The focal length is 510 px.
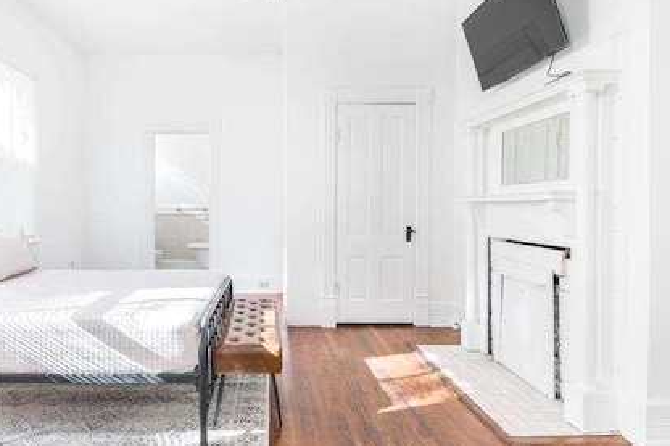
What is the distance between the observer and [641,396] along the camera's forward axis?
250 centimetres

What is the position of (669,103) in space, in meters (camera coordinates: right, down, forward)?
(1.46, -0.53, 2.43)

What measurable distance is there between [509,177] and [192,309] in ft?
7.30

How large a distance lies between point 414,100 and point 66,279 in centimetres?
326

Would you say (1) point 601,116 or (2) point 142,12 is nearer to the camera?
(1) point 601,116

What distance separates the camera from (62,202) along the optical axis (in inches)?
206

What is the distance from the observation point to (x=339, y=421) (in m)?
2.60

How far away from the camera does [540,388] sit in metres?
3.10

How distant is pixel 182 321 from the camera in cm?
219

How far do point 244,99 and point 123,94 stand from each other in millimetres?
1477

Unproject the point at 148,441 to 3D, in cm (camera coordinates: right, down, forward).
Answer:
(-83, 97, 221)

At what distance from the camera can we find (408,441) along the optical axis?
2411 mm

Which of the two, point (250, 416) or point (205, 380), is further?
point (250, 416)

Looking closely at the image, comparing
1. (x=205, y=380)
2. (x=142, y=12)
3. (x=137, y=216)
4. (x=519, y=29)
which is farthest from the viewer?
(x=137, y=216)

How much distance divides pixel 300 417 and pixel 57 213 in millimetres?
3887

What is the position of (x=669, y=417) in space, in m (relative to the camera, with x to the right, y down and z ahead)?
(1.45, 0.85, 2.48)

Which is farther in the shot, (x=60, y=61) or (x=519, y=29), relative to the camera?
(x=60, y=61)

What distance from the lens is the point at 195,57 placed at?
236 inches

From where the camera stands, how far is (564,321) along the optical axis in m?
2.91

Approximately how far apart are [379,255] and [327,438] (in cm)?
248

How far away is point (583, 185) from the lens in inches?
102

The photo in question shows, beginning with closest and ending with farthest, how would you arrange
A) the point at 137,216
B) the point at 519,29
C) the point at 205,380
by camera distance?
the point at 205,380 → the point at 519,29 → the point at 137,216

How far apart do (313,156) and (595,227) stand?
2.60 m
